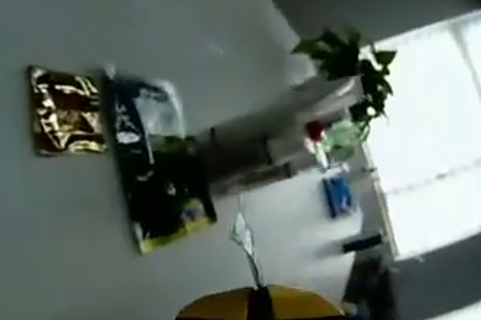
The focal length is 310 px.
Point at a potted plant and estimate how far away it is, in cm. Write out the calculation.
Position in the image: (336, 54)
Edge pixels: (326, 29), (385, 103)
Size in the image = √((385 - 326)² + (103 - 29)²) = 95 px
True size ≈ 33.3 cm
Depth = focal length · true size / size in the image = 310 · 33.3 / 95 = 108.7 cm
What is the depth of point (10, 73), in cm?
14.5
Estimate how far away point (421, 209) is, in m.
2.210
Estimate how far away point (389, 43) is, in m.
2.322
